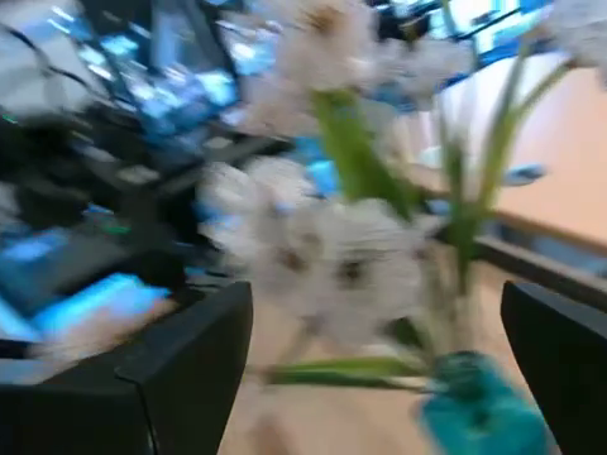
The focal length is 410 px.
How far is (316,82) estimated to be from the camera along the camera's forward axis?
0.192 meters

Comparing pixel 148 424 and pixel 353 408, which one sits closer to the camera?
pixel 148 424

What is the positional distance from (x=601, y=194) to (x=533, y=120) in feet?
1.212

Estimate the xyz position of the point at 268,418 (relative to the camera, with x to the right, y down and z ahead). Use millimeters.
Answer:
(-38, 216, 467)

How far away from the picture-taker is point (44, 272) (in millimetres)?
1144

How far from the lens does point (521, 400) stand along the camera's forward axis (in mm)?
253

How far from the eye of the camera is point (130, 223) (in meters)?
0.676

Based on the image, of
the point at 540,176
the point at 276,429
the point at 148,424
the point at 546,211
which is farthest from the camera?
the point at 540,176

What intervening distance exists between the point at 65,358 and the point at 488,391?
0.646 meters

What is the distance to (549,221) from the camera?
54.2 cm

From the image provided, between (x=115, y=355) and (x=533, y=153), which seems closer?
(x=115, y=355)

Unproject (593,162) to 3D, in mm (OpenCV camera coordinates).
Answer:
(471, -106, 620)

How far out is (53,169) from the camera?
42.6 centimetres

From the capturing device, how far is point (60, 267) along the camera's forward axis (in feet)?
3.725

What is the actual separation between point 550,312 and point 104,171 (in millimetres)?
435

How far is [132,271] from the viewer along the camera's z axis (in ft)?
2.211

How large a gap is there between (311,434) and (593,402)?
40.0 cm

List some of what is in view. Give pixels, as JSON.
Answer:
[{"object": "white blossoms", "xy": [337, 240]}]
